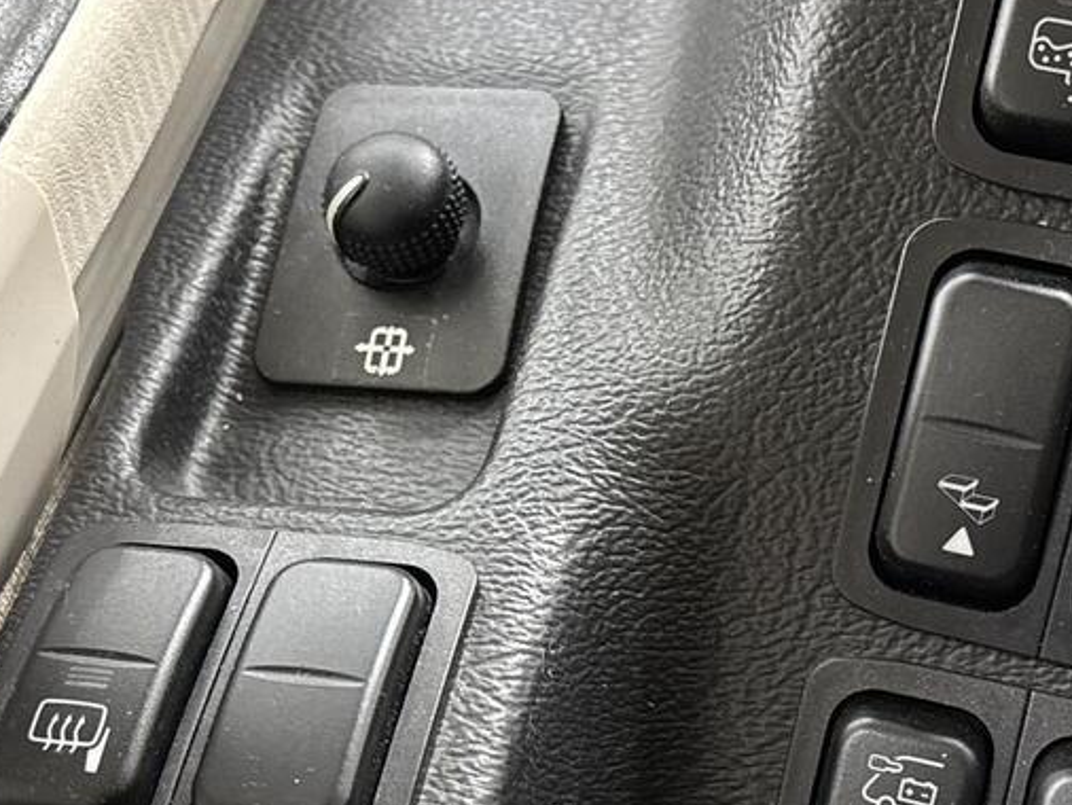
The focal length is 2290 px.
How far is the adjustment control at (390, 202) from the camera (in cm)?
34.6
